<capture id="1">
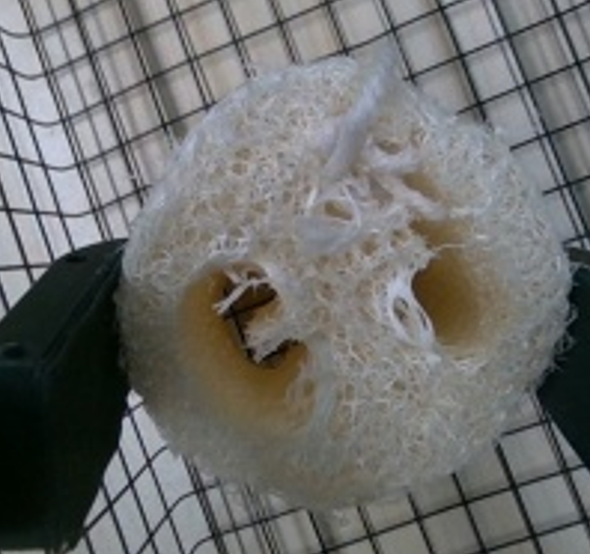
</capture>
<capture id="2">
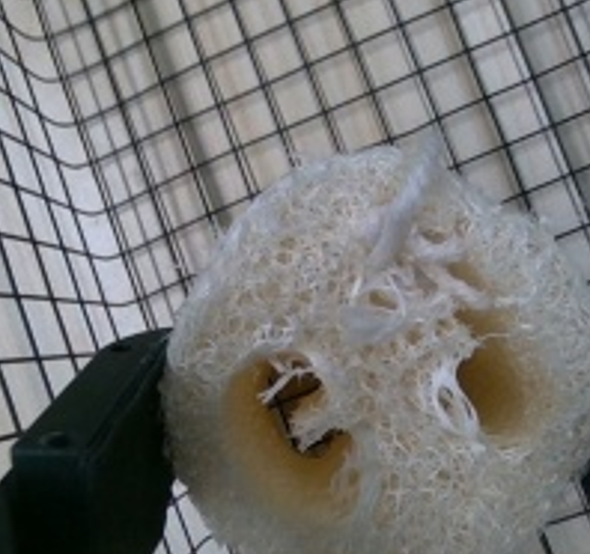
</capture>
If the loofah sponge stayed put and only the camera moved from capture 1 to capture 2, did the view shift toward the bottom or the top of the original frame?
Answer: the top
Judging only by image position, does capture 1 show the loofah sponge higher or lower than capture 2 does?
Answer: higher
